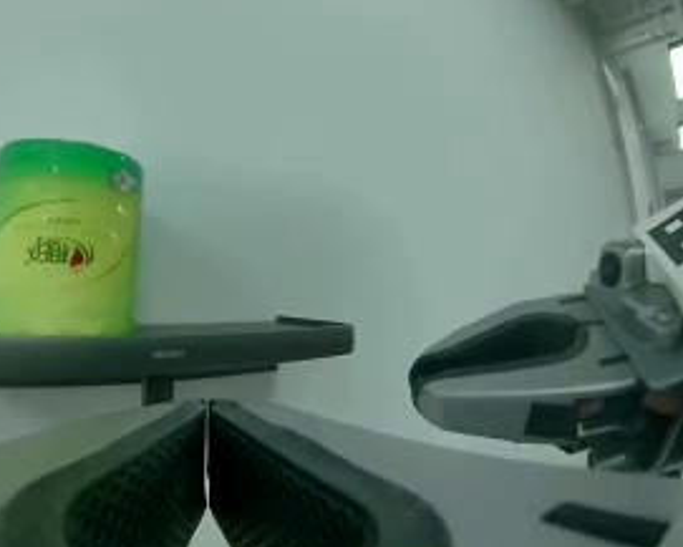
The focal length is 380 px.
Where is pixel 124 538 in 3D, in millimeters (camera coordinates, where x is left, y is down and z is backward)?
(42, 61, -67)

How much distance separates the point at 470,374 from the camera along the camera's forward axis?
0.659ft

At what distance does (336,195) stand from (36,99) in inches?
11.73

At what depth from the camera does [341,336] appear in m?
0.270

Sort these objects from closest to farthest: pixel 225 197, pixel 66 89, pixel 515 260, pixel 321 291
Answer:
pixel 66 89
pixel 225 197
pixel 321 291
pixel 515 260

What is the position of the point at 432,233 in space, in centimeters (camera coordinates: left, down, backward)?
(-12.0, -5.1, -52.4)

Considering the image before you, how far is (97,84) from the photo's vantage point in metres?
0.226

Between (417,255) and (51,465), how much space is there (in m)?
0.468

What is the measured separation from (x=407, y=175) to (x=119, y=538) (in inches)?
18.97

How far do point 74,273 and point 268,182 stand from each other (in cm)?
21.7

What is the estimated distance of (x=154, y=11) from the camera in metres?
0.259

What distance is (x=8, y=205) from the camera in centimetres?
13.5

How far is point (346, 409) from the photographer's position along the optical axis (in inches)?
16.02

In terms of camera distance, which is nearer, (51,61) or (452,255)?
(51,61)

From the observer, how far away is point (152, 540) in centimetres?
7.9

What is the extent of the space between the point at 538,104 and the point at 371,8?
2.152 ft

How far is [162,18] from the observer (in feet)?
0.866

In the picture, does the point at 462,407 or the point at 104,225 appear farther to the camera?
the point at 462,407

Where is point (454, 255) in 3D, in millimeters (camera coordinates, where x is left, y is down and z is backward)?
(-160, -23, -563)

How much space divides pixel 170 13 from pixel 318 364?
0.364 metres

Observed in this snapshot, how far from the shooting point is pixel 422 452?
3.32 inches

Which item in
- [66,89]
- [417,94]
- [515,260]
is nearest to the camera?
[66,89]

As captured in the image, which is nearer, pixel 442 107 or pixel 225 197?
pixel 225 197
